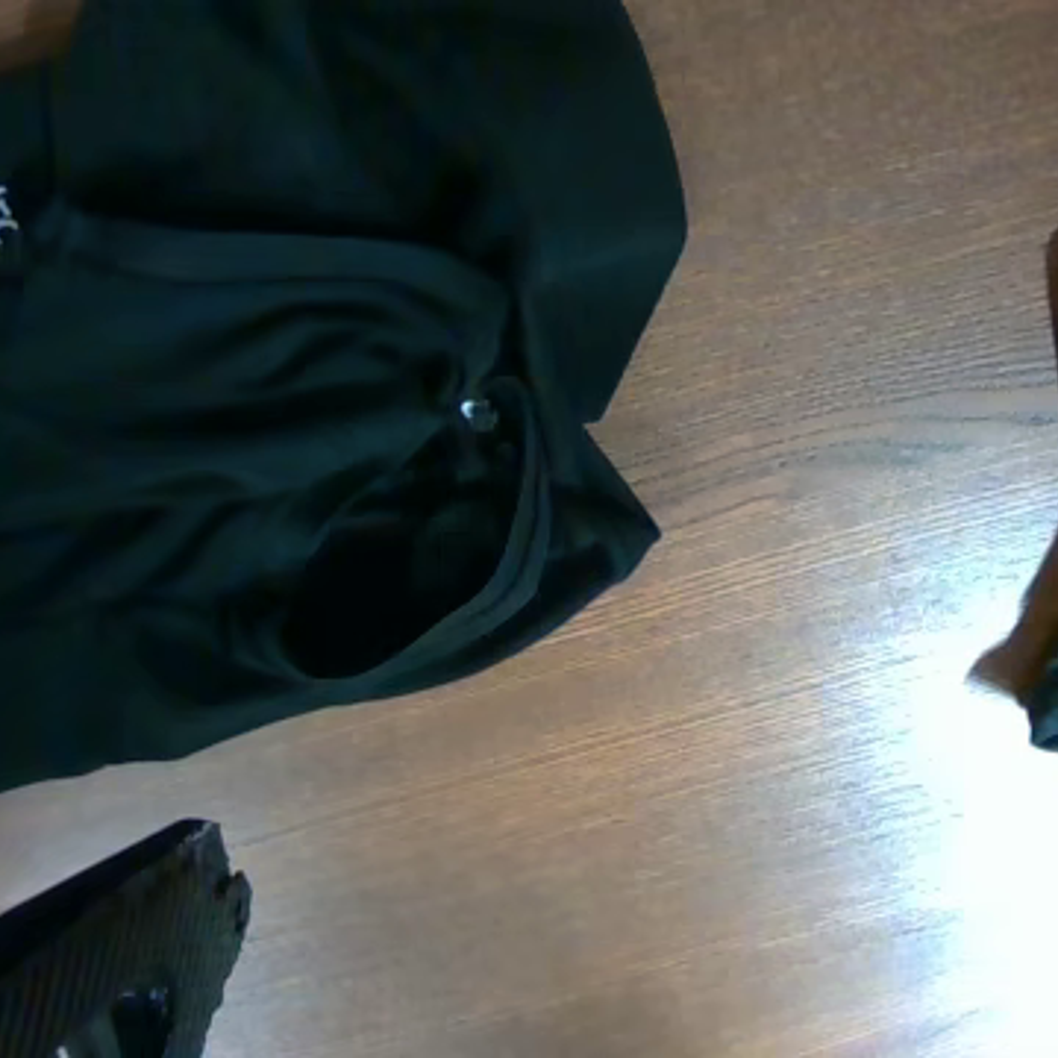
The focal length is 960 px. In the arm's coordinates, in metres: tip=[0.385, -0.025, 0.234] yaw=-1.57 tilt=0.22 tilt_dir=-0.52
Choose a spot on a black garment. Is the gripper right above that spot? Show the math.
Black garment: at (183, 486)
Spot straight below the gripper: (601, 465)
Error right in the picture ~ -0.128 m
Error up in the picture ~ -0.002 m
Picture right, in the arm's axes = (cos(yaw), sin(yaw)) = (cos(-1.57), sin(-1.57)) = (0.001, -1.000)
Picture up, in the arm's axes = (-sin(yaw), cos(yaw)) = (1.000, 0.001)
Move = error right * picture right + error up * picture up = -0.128 * (0.001, -1.000) + (-0.002) * (1.000, 0.001) = (-0.002, 0.128) m
New position = tip + move = (0.385, -0.025) + (-0.002, 0.128) = (0.383, 0.103) m
Length of the move = sqrt((-0.002)**2 + 0.128**2) = 0.128 m
Lined up (within 0.02 m)? 0.128 >= 0.02, so no
